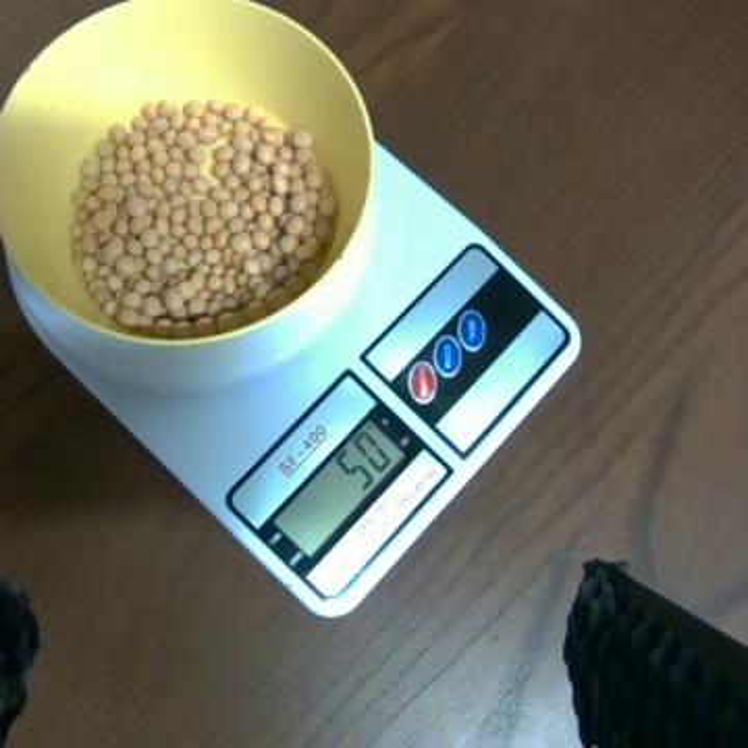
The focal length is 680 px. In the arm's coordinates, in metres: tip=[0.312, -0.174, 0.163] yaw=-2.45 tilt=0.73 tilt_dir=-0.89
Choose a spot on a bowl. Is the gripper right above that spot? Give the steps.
Bowl: pixel (181, 50)
Spot straight below the gripper: (299, 583)
Offset right in the image ≈ -0.043 m
Offset up in the image ≈ 0.183 m
Image right, in the arm's axes = (cos(yaw), sin(yaw)) = (cos(-2.45), sin(-2.45)) = (-0.770, -0.638)
Image up, in the arm's axes = (-sin(yaw), cos(yaw)) = (0.638, -0.770)
Move = offset right × image right + offset up × image up = -0.043 × (-0.770, -0.638) + 0.183 × (0.638, -0.770) = (0.150, -0.113) m
Target = tip + move = (0.312, -0.174) + (0.150, -0.113) = (0.462, -0.287) m
Distance to move = √(0.150² + (-0.113)²) = 0.188 m
Lined up (within 0.02 m)? 0.188 ≥ 0.02, so no
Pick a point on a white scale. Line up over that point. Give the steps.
White scale: pixel (329, 449)
Spot straight below the gripper: (299, 583)
Offset right in the image ≈ 0.010 m
Offset up in the image ≈ 0.047 m
Image right, in the arm's axes = (cos(yaw), sin(yaw)) = (cos(-2.45), sin(-2.45)) = (-0.770, -0.638)
Image up, in the arm's axes = (-sin(yaw), cos(yaw)) = (0.638, -0.770)
Move = offset right × image right + offset up × image up = 0.010 × (-0.770, -0.638) + 0.047 × (0.638, -0.770) = (0.022, -0.043) m
Target = tip + move = (0.312, -0.174) + (0.022, -0.043) = (0.334, -0.217) m
Distance to move = √(0.022² + (-0.043)²) = 0.048 m
Lined up already (within 0.02 m)? 0.048 ≥ 0.02, so no
